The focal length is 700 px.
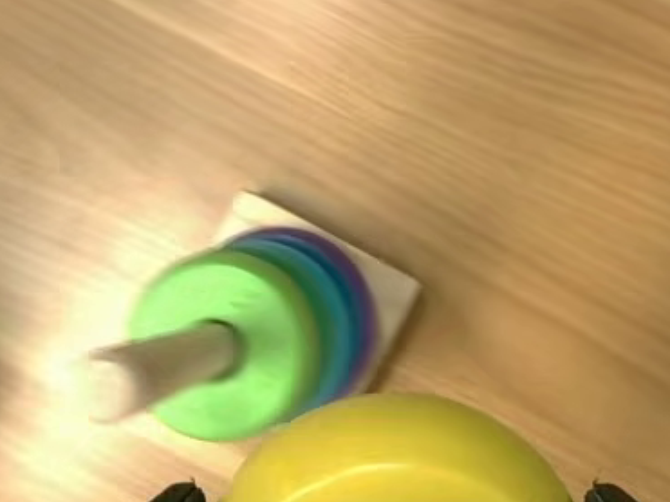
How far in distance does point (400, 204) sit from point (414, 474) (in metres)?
0.232

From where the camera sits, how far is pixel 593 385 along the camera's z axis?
298mm

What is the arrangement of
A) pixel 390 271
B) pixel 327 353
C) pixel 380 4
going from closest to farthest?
pixel 327 353, pixel 390 271, pixel 380 4

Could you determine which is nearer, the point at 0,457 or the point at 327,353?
the point at 327,353

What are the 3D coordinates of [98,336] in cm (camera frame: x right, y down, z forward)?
(-10.5, 3.9, 32.2)

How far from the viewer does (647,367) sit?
0.295 m

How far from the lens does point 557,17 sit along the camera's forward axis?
11.86 inches

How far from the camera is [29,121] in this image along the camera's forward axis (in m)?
0.326

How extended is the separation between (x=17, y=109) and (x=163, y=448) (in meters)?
0.166

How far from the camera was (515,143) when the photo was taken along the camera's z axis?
11.92 inches

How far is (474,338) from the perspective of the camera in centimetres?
30.4

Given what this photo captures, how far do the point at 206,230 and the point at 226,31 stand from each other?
0.089 meters

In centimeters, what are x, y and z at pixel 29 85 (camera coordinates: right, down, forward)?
(-13.6, -7.4, 32.7)

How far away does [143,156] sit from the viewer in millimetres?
321

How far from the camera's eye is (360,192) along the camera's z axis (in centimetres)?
31.0

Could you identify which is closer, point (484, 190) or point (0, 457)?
point (484, 190)

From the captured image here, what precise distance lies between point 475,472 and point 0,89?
12.32 inches

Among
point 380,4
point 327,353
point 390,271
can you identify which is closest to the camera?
point 327,353

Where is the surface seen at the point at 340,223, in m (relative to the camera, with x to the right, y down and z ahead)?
(0.003, -0.012, 0.311)

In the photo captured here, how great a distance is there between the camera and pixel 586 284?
29.9 cm

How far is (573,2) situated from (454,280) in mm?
133

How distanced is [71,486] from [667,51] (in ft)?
1.076

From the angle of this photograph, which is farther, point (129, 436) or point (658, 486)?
point (129, 436)
